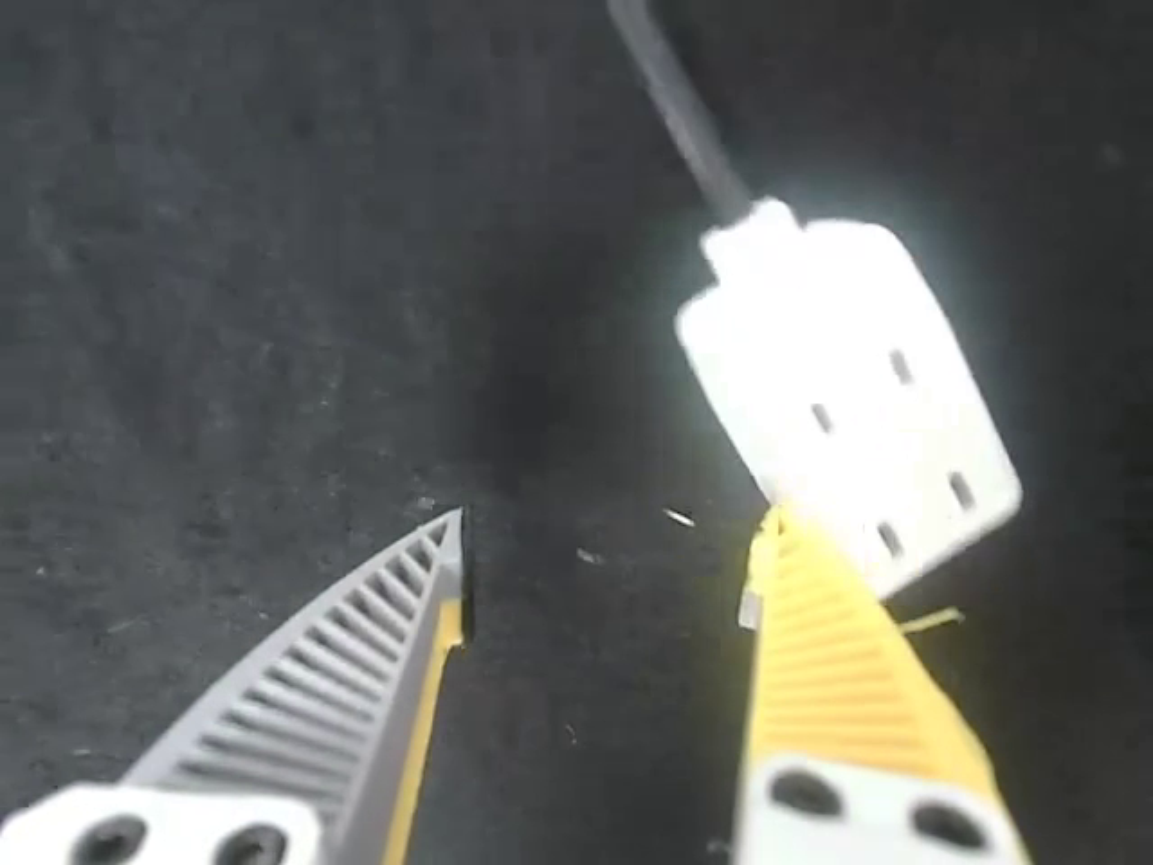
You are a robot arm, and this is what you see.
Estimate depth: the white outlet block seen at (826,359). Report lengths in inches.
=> I'd say 4.2 inches.
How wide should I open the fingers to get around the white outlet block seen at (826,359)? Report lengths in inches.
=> That'd be about 1.2 inches.
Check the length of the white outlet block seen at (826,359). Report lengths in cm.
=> That's around 5.4 centimetres.
